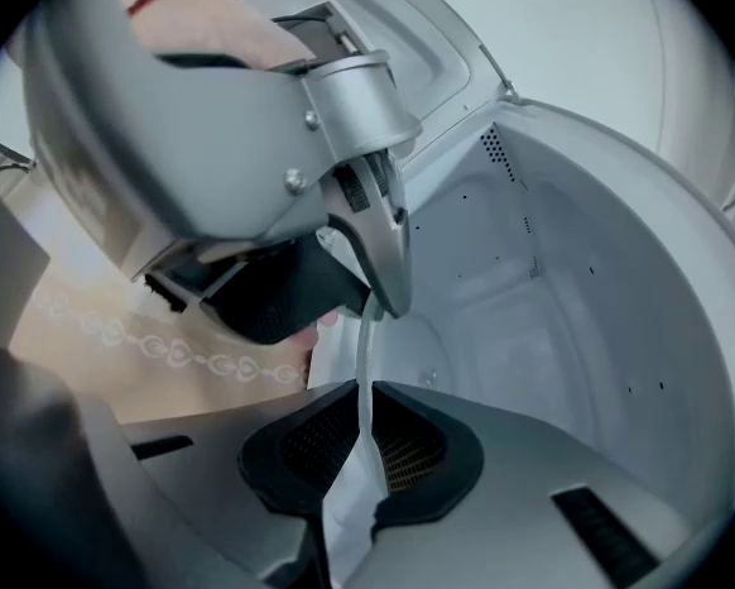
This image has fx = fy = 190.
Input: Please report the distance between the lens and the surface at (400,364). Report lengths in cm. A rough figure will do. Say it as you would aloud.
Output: twenty centimetres
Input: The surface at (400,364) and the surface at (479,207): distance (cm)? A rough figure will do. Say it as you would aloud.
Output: nineteen centimetres
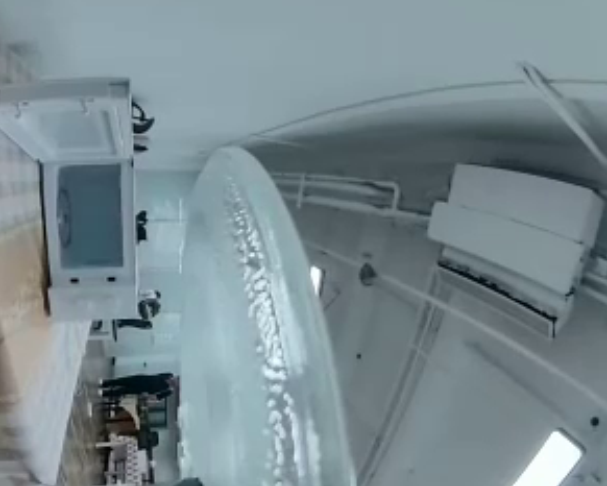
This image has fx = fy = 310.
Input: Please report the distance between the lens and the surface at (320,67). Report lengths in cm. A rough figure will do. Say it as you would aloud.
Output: one hundred thirty-one centimetres
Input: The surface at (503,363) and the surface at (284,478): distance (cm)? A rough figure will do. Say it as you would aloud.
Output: two hundred eighty-three centimetres
